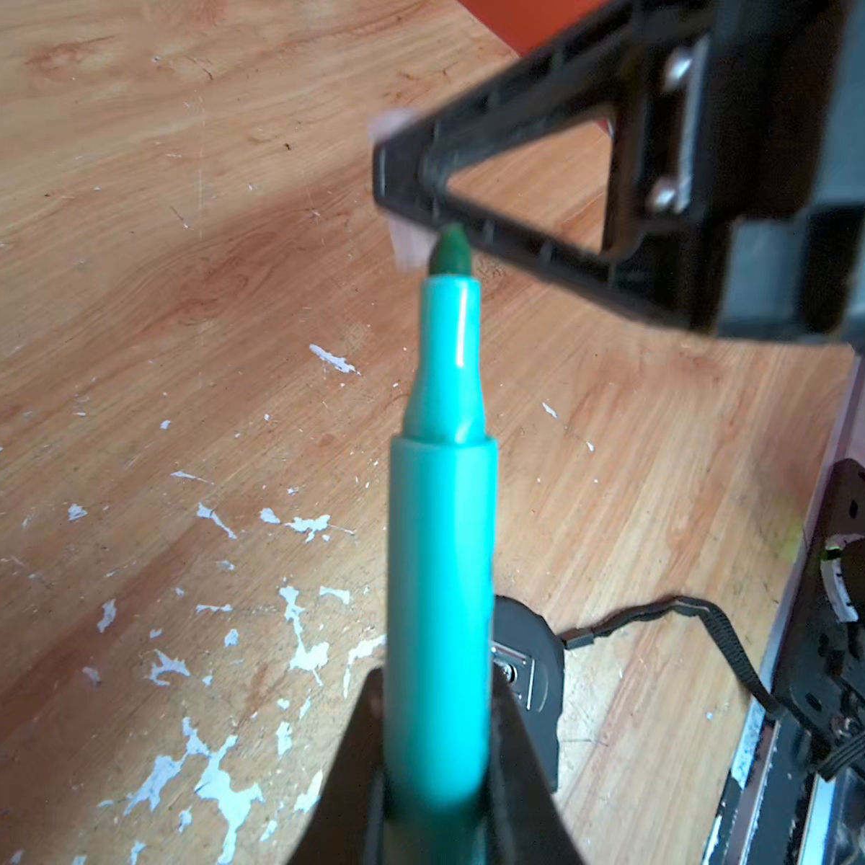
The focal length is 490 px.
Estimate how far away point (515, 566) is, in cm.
26.1
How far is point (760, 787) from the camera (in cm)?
25.4
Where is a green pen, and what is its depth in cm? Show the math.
Location: (444, 455)
Edge pixels: (388, 543), (493, 546)
Apparent size = sqrt((493 - 388)^2 + (546 - 543)^2) = 105 px
Physical size ≈ 1.5 cm
Depth = focal length * physical size / apparent size = 490 * 1.5 / 105 = 7.0 cm
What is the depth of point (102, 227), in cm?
27.1
